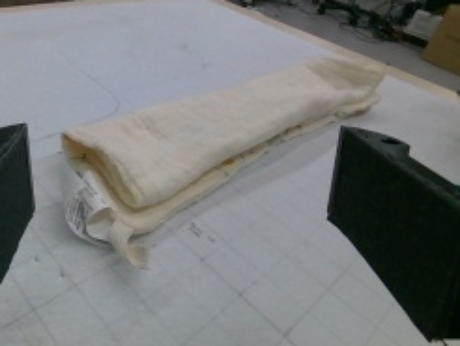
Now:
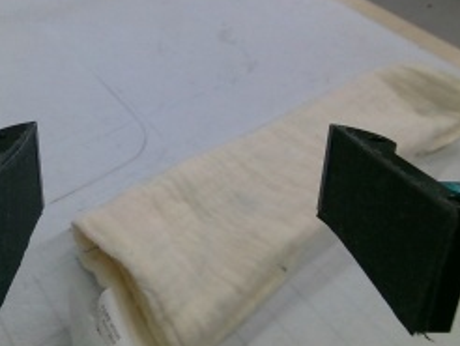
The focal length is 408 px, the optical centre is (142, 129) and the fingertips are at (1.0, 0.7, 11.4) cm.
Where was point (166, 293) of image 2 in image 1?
[131, 165]
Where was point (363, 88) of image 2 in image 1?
[293, 73]
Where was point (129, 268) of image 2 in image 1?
[103, 150]
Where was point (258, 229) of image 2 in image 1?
[202, 140]
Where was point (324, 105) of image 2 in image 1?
[259, 81]
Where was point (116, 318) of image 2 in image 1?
[94, 185]
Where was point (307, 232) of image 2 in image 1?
[239, 142]
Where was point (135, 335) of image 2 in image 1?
[107, 194]
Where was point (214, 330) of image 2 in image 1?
[167, 193]
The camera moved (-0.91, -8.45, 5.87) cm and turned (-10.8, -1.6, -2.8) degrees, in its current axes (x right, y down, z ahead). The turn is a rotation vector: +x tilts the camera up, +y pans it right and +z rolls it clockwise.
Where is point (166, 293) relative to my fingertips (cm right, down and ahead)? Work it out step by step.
In image 1: (131, 165)
Lens distortion: small
With the camera's turn undone = (131, 165) rotated by (10.8, 1.6, 2.8) degrees = (143, 88)
Shift in y = 88 − 293 = -205 px
Pixels from centre = 88 − 129 = -41 px
Depth = (focal length × move down − pixels from centre × move ahead) ÷ shift = (408 × (-8.45) − (-41) × 5.87) ÷ (-205) = (-3447.6 − (-240.67)) ÷ (-205) = -3206.93 ÷ (-205) = 15.6 cm
Right of the camera = (x − centre x) × depth ÷ focal length = (166 − 142) × 15.6 ÷ 408 = 0.9 cm
Down from the camera = (y − centre y) × depth ÷ focal length = (293 − 129) × 15.6 ÷ 408 = 6.3 cm
From the fingertips = (right, down, depth) − fingertips = (0.9, 6.3, 15.6) − (1.0, 0.7, 11.4) = (-0.1, 5.6, 4.2) cm
Between the fingers? no
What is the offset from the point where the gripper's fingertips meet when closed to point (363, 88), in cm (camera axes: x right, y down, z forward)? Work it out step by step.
In image 1: (293, 73)
Lens distortion: small
With the camera's turn undone = (293, 73) rotated by (10.8, 1.6, 2.8) degrees = (318, -1)
Shift in y = -1 − 88 = -89 px
Pixels from centre = -1 − 129 = -130 px
Depth = (focal length × move down − pixels from centre × move ahead) ÷ shift = (408 × (-8.45) − (-130) × 5.87) ÷ (-89) = (-3447.6 − (-763.1)) ÷ (-89) = -2684.5 ÷ (-89) = 30.2 cm
Right of the camera = (x − centre x) × depth ÷ focal length = (363 − 142) × 30.2 ÷ 408 = 16.4 cm
Down from the camera = (y − centre y) × depth ÷ focal length = (88 − 129) × 30.2 ÷ 408 = -3.0 cm
From the fingertips = (right, down, depth) − fingertips = (16.4, -3.0, 30.2) − (1.0, 0.7, 11.4) = (15.4, -3.7, 18.8) cm
Between the fingers? no
